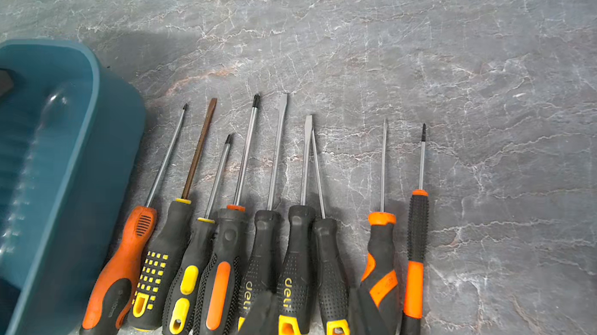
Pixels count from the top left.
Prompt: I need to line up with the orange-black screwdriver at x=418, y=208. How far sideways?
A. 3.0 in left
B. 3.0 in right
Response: B

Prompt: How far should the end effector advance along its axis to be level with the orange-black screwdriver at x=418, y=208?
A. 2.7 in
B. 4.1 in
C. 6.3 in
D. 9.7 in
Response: B

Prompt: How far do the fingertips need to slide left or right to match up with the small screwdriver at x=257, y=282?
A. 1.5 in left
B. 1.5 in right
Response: A

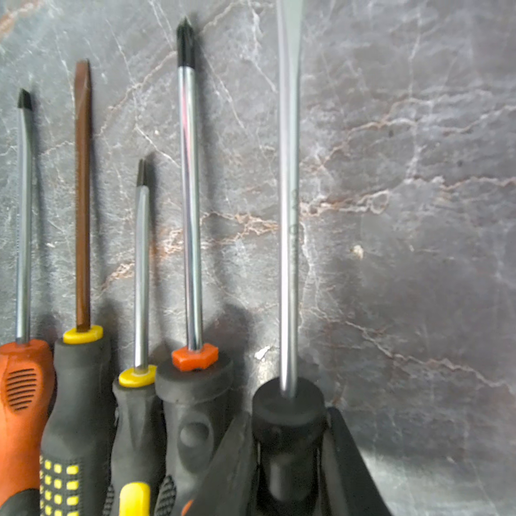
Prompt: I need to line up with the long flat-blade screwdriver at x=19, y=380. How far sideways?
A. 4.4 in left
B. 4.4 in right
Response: A

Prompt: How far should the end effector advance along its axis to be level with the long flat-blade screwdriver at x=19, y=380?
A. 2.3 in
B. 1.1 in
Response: B

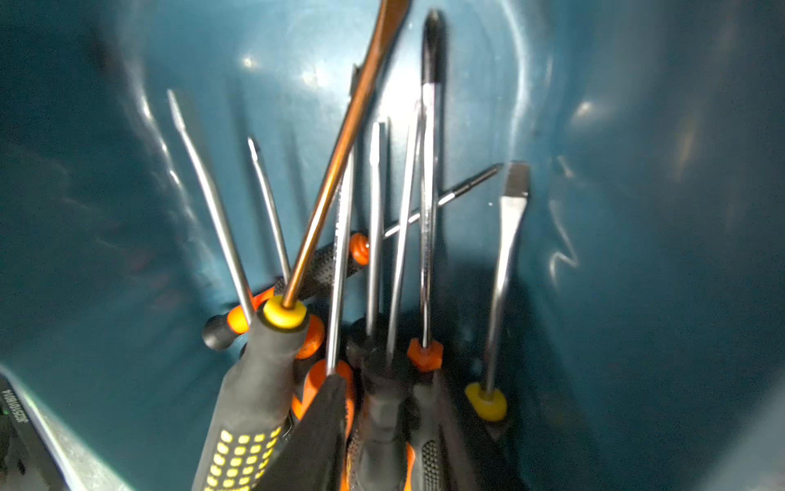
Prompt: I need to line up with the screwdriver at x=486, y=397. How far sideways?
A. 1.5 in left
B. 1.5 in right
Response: B

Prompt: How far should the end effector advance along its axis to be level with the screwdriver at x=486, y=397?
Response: 0.3 in.

